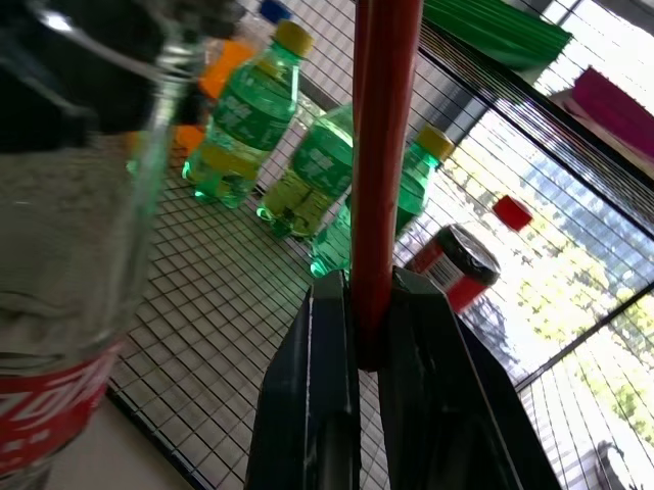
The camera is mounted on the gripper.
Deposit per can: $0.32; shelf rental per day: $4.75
am i right that pixel (196, 210) is further from camera than the point seen at (383, 153)
Yes or no?
yes
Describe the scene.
A black gripper holds a red rod-like object in front of a wire mesh shelf. Green plastic bottles with yellow caps, a red and black can and an orange item are on the shelf, and a clear bottle with a red label is close to the camera on the left. Bright daylight and greenery show through the mesh on the right.
Compute the norm of the vector from the point seen at (383, 153) to pixel (339, 303). In cm, please.
approx. 3.0 centimetres
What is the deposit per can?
The deposit per can is $0.32.
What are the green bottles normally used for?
Holding drinks
Distance from camera: which is greater, pixel (268, 286) or pixel (482, 392)?
pixel (268, 286)
Tell me which of pixel (267, 328) and pixel (208, 233) is more distant from the lens.
pixel (208, 233)
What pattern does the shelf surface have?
The shelf has a grid pattern of thin dark wires.
